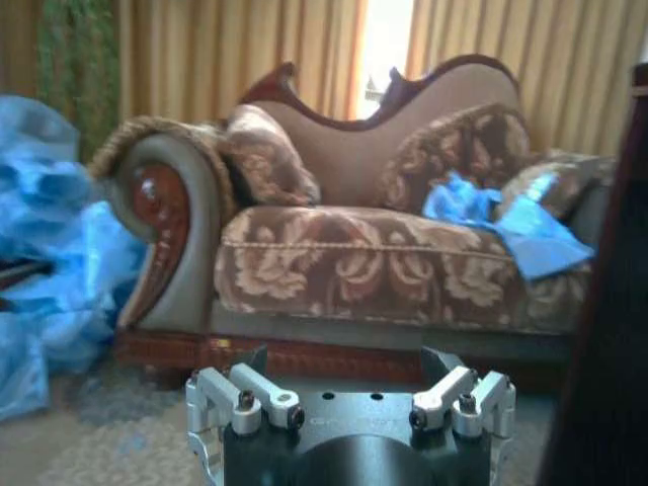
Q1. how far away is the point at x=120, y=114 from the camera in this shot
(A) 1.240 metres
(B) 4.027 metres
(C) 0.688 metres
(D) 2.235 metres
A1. D

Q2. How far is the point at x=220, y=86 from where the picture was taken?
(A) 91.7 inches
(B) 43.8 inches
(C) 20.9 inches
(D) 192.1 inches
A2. A

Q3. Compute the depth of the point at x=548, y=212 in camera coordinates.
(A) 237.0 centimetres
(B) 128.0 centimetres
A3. B

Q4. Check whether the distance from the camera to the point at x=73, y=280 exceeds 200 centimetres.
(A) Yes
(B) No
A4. B

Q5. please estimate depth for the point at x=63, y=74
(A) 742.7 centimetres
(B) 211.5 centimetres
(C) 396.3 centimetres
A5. B

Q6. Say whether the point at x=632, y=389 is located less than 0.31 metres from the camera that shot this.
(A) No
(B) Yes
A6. A

